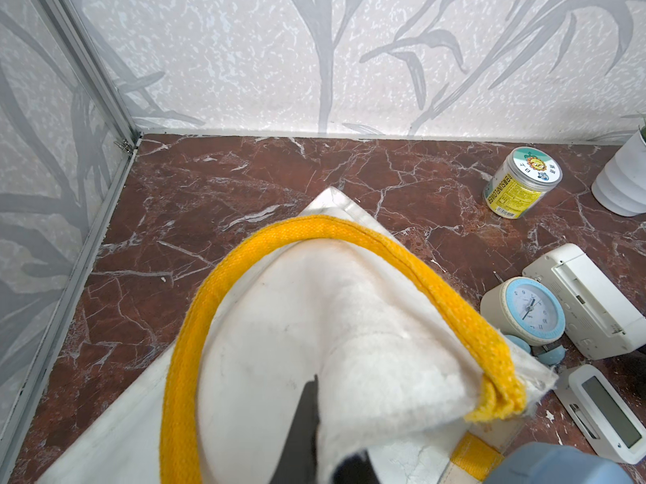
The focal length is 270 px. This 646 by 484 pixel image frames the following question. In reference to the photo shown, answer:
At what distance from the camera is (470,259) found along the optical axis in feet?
1.441

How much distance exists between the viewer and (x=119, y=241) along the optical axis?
0.401m

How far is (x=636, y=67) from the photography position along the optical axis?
0.539m

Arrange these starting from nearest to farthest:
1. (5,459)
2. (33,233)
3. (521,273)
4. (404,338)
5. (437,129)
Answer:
(404,338)
(5,459)
(33,233)
(521,273)
(437,129)

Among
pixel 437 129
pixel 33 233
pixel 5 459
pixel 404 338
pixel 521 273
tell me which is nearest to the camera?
pixel 404 338

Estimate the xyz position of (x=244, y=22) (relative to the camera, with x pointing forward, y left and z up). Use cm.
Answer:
(42.7, 12.2, 32.4)

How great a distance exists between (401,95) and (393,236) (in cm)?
28.9

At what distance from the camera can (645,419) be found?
34.1cm

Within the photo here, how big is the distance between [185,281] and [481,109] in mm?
658

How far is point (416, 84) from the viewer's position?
53.1 cm

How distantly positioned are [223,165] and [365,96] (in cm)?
30.4

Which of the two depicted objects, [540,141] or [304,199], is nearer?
[304,199]

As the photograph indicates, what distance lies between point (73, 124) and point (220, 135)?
0.719 ft

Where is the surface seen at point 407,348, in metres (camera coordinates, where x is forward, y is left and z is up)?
(0.088, -0.028, -0.032)

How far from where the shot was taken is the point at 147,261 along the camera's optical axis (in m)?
0.390

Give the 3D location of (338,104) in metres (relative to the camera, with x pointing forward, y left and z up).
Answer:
(0.549, -0.033, 0.262)

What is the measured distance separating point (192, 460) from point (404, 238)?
388mm

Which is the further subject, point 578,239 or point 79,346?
point 578,239

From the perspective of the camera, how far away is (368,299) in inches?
4.24

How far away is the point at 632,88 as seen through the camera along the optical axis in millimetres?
577

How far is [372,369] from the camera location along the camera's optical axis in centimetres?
8.1

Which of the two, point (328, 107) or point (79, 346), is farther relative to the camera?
point (328, 107)

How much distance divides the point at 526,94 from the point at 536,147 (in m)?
0.116
